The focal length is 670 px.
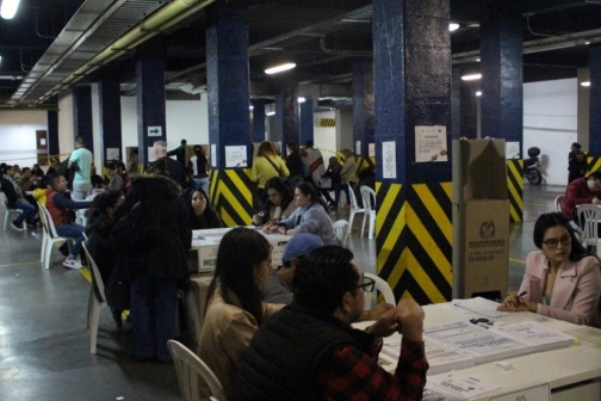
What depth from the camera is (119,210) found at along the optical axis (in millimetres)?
4599

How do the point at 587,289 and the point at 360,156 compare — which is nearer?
the point at 587,289

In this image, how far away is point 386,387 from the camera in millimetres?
1737

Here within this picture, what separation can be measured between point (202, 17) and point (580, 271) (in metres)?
9.18

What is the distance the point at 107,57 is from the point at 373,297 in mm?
8188

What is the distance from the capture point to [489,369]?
2.11m

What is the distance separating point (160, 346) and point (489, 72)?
789 centimetres

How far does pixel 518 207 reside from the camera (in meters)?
11.0

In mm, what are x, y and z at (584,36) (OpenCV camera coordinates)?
(4913, -2831, 11528)

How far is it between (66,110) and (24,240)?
1395cm

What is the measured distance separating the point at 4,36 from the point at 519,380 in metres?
12.8

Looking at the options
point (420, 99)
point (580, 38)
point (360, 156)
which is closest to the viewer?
point (420, 99)

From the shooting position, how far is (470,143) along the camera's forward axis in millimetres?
4909

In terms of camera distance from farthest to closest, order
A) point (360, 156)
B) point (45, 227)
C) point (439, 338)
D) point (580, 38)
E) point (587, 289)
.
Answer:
point (360, 156) > point (580, 38) > point (45, 227) > point (587, 289) > point (439, 338)

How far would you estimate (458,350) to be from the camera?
228cm

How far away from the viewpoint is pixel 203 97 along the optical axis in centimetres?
2246

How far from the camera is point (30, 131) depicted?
2717 centimetres

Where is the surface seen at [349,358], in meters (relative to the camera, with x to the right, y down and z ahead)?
(0.13, 0.40, 1.70)

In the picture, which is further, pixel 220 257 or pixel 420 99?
pixel 420 99

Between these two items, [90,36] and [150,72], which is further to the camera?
[150,72]

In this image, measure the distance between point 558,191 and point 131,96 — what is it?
44.1 ft

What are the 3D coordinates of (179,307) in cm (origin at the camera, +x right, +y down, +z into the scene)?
(-93, 82, 520)

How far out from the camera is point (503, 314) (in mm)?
2815
